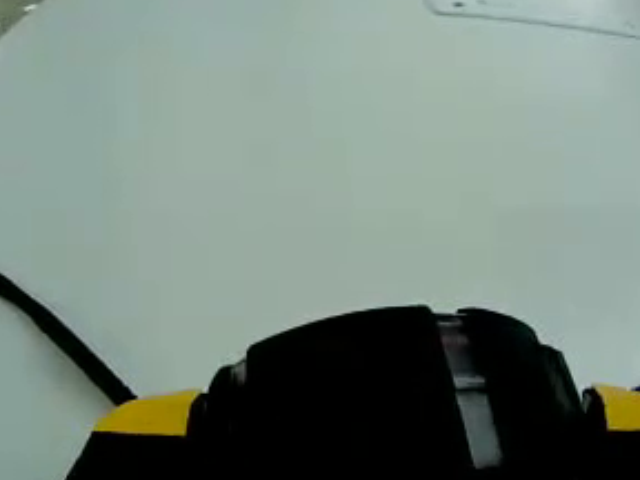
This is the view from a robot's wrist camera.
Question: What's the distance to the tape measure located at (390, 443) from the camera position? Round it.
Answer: That's 7 cm.

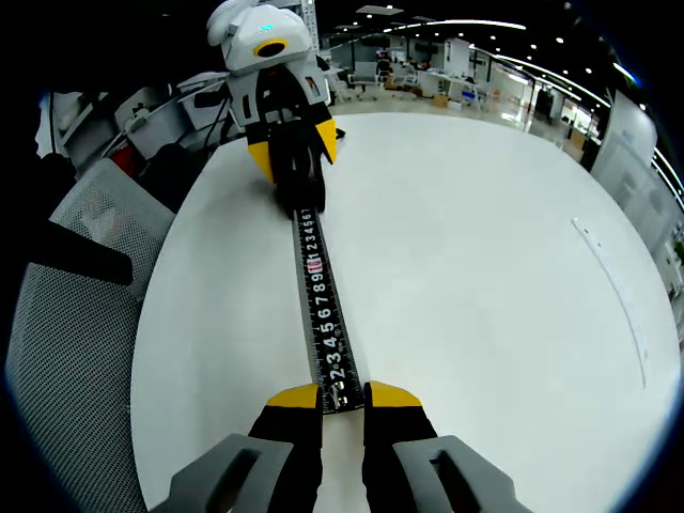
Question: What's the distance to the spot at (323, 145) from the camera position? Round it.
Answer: That's 21 cm.

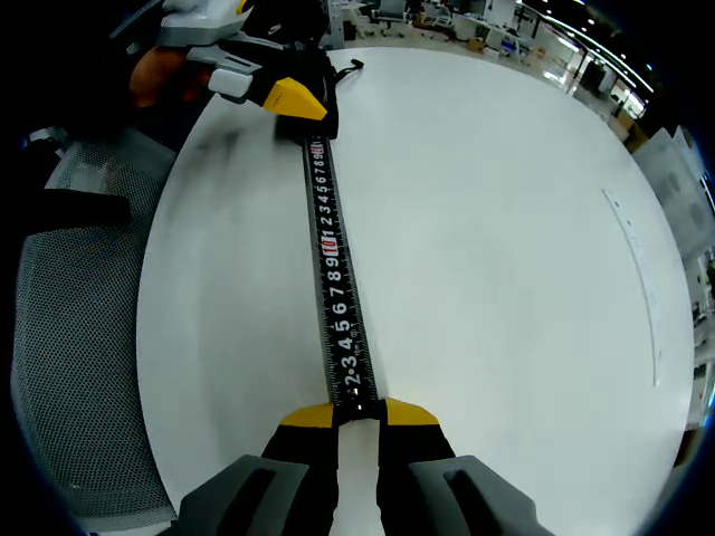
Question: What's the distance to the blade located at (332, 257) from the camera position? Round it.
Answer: That's 14 cm.

